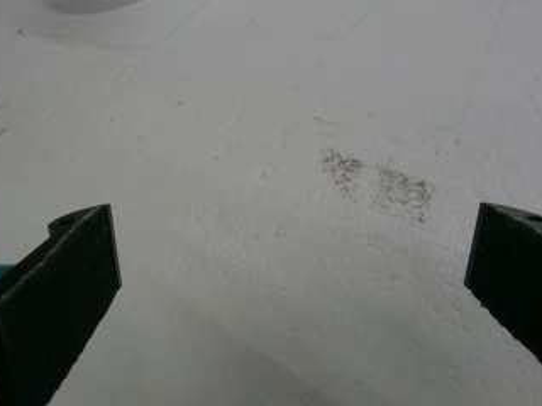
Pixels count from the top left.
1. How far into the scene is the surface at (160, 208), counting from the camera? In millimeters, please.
about 174 millimeters
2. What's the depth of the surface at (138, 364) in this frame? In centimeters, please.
about 13.4 centimeters
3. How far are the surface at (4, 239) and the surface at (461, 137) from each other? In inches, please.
about 8.9 inches
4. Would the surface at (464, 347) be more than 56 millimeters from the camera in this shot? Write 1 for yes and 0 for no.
1
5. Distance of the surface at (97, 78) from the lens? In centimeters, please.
about 24.9 centimeters
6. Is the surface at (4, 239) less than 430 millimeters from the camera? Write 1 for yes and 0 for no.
1
